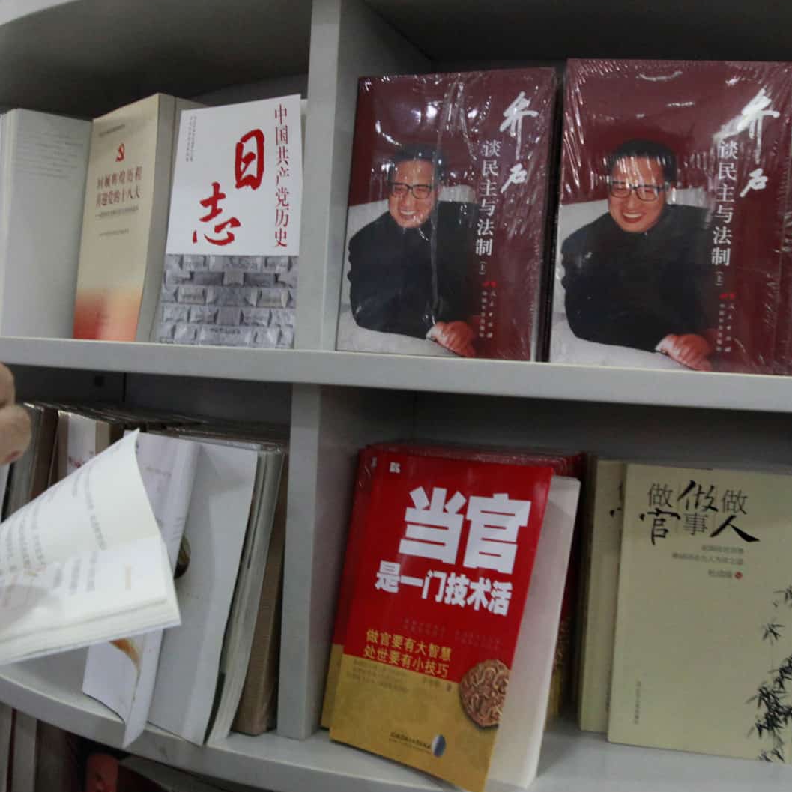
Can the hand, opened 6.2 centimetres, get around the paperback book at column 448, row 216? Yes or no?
No
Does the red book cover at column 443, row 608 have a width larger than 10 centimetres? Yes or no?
Yes
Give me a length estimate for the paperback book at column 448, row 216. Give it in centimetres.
21.9 centimetres
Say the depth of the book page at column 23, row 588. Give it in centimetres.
68.4 centimetres
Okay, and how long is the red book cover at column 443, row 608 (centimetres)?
23.8 centimetres
